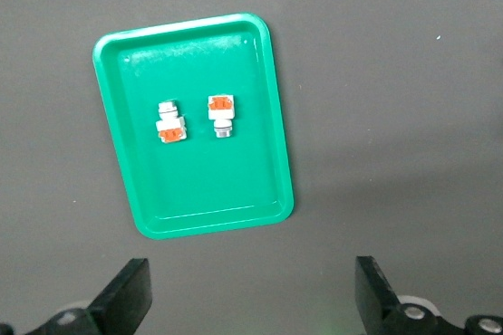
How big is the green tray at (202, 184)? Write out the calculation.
Actual size: about 33.1 cm
Edges: (178, 23), (209, 232)
Size in pixels = sqrt((209 - 178)^2 + (232 - 23)^2) = 211 px
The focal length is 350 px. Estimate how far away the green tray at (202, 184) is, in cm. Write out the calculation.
Depth = focal length * actual size / size in pixels = 350 * 33.1 / 211 = 54.9 cm
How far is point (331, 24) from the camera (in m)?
0.54
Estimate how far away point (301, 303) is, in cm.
64.8
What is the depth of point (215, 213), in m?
0.60
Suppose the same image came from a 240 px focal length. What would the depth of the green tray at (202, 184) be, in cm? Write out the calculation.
Depth = focal length * actual size / size in pixels = 240 * 33.1 / 211 = 37.6 cm
